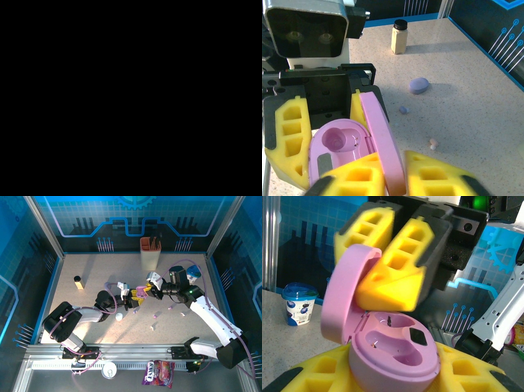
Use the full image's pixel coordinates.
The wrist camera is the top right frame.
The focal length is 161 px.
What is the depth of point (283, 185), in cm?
30.8
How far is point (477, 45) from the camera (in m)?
0.654
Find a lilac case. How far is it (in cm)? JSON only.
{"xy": [419, 85], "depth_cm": 45.1}
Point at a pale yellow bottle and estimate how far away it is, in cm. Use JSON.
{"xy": [399, 37], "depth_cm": 51.2}
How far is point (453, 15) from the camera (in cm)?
76.2
